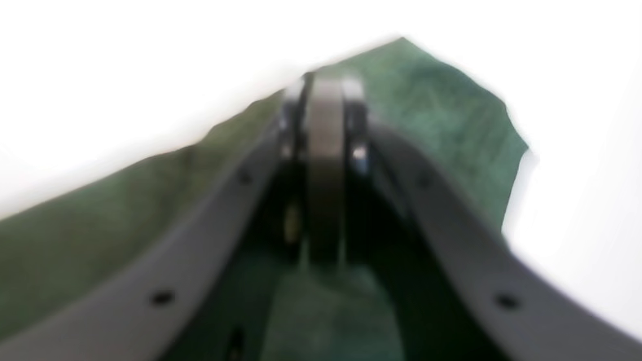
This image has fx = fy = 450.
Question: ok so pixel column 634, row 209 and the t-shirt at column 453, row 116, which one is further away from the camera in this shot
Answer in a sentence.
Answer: That's pixel column 634, row 209.

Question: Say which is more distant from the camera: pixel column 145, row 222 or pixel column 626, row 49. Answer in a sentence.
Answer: That's pixel column 626, row 49.

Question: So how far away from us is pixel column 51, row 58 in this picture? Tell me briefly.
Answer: Maybe 16.5 centimetres.

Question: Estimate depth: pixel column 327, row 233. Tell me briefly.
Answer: Estimated at 9.6 centimetres.

